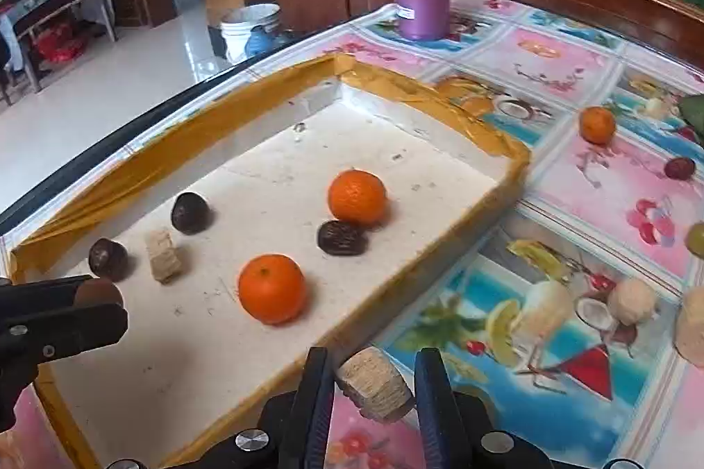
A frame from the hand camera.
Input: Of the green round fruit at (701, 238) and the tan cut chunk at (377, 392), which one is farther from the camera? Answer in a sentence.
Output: From the camera's viewpoint, the farther of the tan cut chunk at (377, 392) and the green round fruit at (701, 238) is the green round fruit.
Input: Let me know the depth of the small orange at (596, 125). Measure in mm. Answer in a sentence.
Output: The small orange at (596, 125) is at a depth of 294 mm.
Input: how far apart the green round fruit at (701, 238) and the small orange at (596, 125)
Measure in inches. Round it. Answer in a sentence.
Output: Going straight from the green round fruit at (701, 238) to the small orange at (596, 125) covers 5 in.
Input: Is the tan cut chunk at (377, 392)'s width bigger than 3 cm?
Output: no
